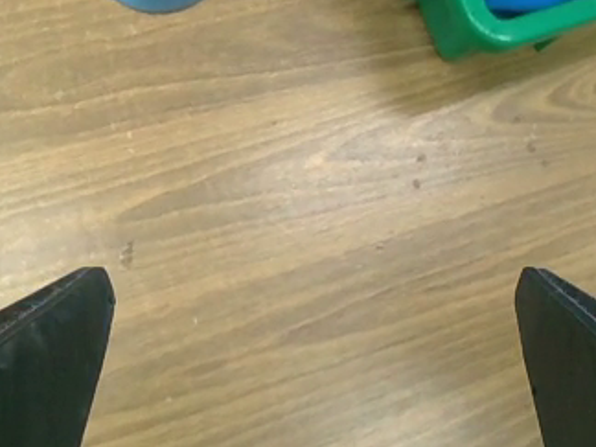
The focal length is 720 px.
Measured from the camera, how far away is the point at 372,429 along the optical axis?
0.324m

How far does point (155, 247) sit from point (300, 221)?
6.6cm

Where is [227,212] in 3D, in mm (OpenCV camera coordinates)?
(-31, -5, 325)

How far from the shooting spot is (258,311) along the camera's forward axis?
1.055ft

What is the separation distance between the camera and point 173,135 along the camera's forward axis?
325 mm

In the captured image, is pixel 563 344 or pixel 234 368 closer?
pixel 563 344

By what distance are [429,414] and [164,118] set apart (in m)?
0.181

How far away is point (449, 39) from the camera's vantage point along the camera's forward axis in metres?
0.341

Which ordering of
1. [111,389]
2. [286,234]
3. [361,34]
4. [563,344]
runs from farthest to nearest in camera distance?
1. [361,34]
2. [286,234]
3. [111,389]
4. [563,344]

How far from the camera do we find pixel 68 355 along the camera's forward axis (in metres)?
0.132

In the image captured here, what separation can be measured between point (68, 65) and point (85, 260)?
8.6cm

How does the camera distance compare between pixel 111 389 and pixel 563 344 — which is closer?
pixel 563 344

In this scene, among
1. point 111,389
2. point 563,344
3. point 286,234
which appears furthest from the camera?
point 286,234

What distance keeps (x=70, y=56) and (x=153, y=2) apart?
44mm

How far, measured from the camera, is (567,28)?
309 millimetres

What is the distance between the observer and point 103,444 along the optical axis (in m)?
0.300

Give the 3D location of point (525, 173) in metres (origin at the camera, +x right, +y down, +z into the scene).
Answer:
(0.116, -0.025, 0.360)

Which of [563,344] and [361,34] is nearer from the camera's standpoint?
[563,344]

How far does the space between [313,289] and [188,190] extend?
7.1cm

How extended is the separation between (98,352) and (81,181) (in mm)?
179

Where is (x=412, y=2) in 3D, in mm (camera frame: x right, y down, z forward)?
(59, -113, 361)

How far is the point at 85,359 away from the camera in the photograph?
140 mm

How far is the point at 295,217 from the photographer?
1.086ft
